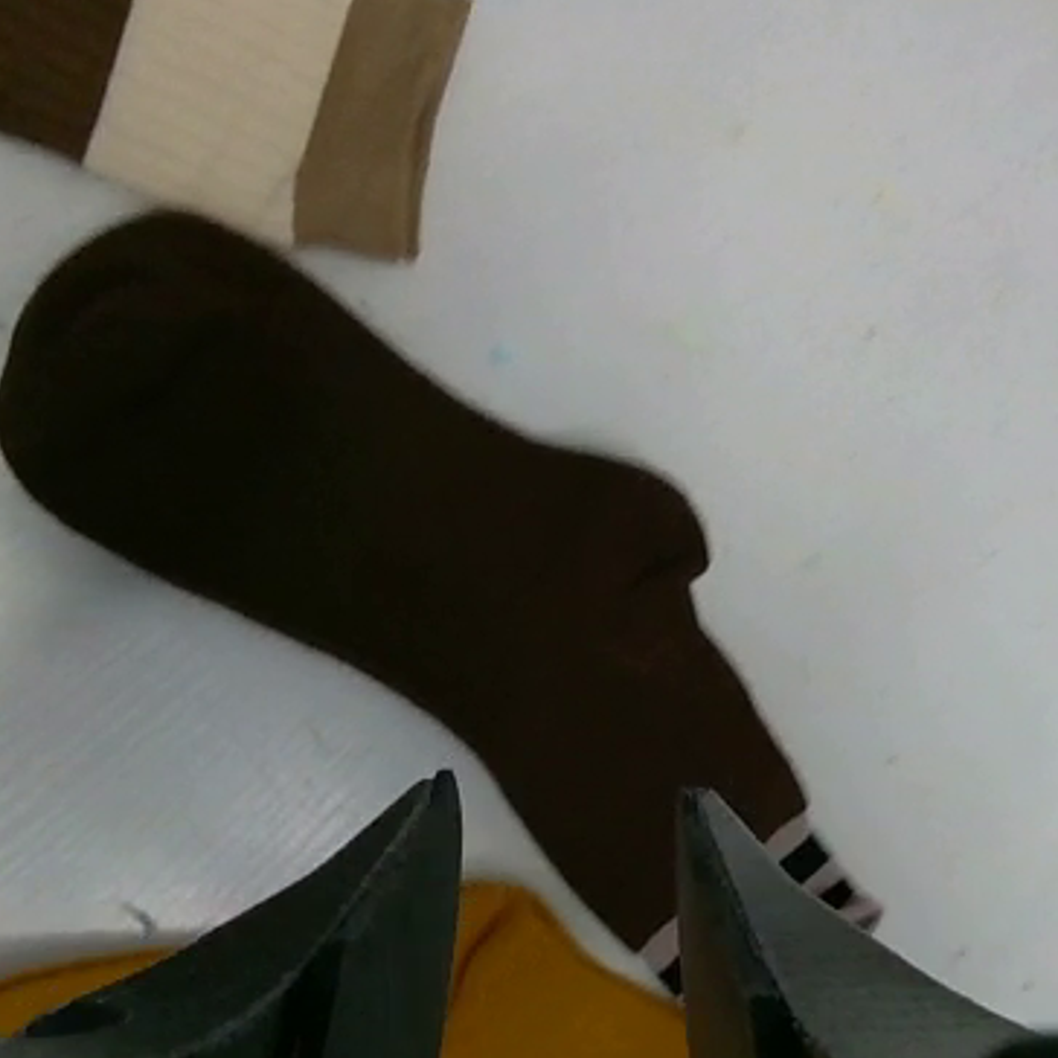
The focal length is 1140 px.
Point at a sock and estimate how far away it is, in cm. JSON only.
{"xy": [199, 411], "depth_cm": 26.8}
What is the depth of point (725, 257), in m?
0.34
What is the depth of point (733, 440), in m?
0.35
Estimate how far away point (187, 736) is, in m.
0.29
